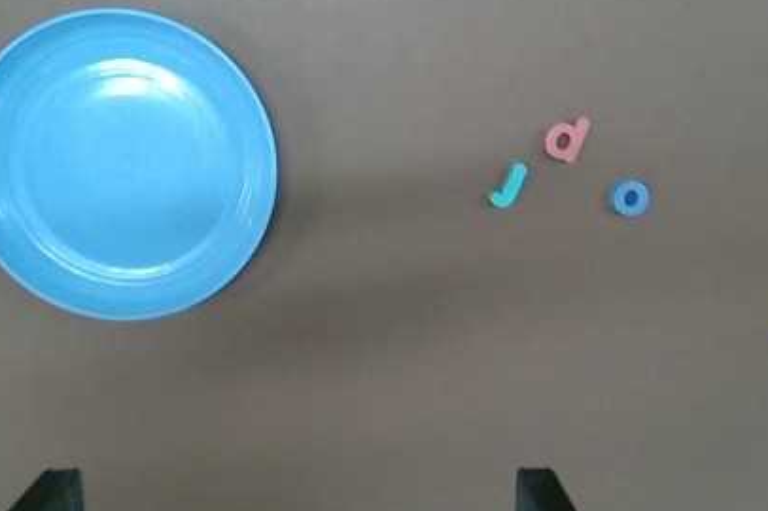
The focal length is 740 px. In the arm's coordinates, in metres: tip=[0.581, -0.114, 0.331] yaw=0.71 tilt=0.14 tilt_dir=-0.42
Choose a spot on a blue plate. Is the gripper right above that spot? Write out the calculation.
Blue plate: pixel (122, 175)
Going straight down, the gripper lands at: (301, 191)
Error right in the image ≈ -0.117 m
Error up in the image ≈ 0.016 m
Image right, in the arm's axes = (cos(yaw), sin(yaw)) = (cos(0.71), sin(0.71)) = (0.758, 0.652)
Image up, in the arm's axes = (-sin(yaw), cos(yaw)) = (-0.652, 0.758)
Move = error right · image right + error up · image up = -0.117 · (0.758, 0.652) + 0.016 · (-0.652, 0.758) = (-0.099, -0.064) m
New position = tip + move = (0.581, -0.114) + (-0.099, -0.064) = (0.482, -0.178) m
Distance to move = √((-0.099)² + (-0.064)²) = 0.118 m
Lined up (within 0.02 m)? 0.118 ≥ 0.02, so no
